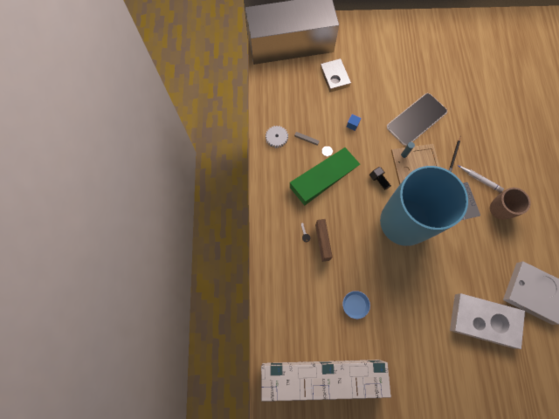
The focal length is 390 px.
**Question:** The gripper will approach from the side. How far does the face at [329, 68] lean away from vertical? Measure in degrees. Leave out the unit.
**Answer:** 90

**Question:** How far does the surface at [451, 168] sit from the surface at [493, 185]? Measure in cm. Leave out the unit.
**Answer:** 10.1

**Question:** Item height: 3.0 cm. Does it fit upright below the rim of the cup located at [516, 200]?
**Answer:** yes

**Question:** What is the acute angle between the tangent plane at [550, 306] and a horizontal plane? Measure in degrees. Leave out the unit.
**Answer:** 0

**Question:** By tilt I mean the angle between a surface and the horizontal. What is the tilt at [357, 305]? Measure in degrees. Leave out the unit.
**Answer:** 0

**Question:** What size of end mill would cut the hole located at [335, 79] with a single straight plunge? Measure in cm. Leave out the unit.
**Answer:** 2.6

